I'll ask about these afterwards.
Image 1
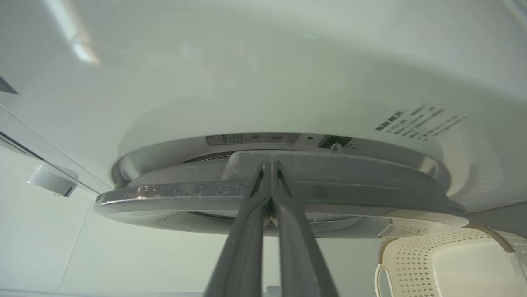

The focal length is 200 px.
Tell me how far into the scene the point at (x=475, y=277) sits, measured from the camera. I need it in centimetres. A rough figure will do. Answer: 36 centimetres
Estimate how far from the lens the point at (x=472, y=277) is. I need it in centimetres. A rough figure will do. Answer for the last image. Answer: 36 centimetres
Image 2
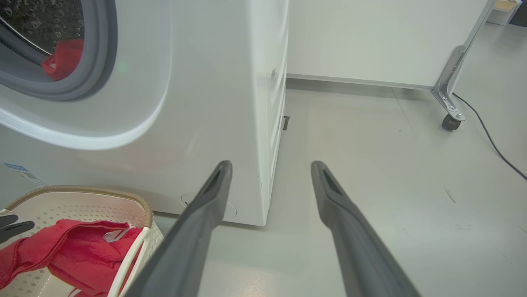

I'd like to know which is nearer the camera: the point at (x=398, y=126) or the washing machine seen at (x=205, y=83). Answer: the washing machine seen at (x=205, y=83)
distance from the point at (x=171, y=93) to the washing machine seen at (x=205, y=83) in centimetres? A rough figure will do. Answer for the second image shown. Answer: 4 centimetres
